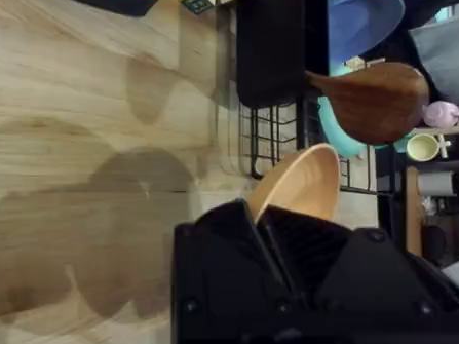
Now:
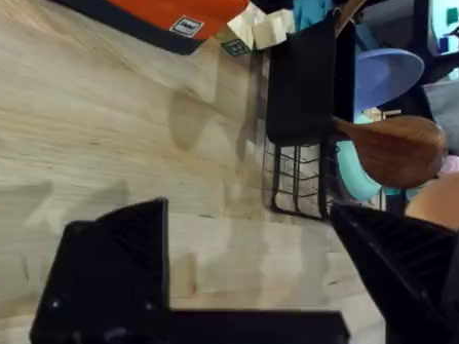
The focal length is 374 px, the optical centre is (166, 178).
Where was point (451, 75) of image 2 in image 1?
[438, 16]
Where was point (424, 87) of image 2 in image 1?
[411, 32]
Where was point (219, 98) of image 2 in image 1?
[183, 62]
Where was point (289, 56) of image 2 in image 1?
[256, 9]
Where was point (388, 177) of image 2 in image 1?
[366, 132]
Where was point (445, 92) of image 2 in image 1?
[432, 35]
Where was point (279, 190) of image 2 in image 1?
[259, 155]
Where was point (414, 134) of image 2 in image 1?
[390, 83]
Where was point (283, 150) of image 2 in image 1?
[260, 112]
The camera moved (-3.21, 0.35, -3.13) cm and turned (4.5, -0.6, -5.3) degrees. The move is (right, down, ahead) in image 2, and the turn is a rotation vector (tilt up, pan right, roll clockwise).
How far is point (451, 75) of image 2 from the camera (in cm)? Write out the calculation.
In image 1: (438, 16)
Lens distortion: small
Without the rotation = (438, 16) rotated by (-4.5, 0.6, 5.3) degrees = (449, 74)
Shift in x = 449 - 451 = -2 px, too small to triangulate
Estimated depth ~ 151.0 cm
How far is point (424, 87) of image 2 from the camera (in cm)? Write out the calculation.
In image 1: (411, 32)
Lens distortion: small
Without the rotation = (411, 32) rotated by (-4.5, 0.6, 5.3) degrees = (421, 87)
Shift in x = 421 - 424 = -3 px, too small to triangulate
Estimated depth ~ 152.6 cm
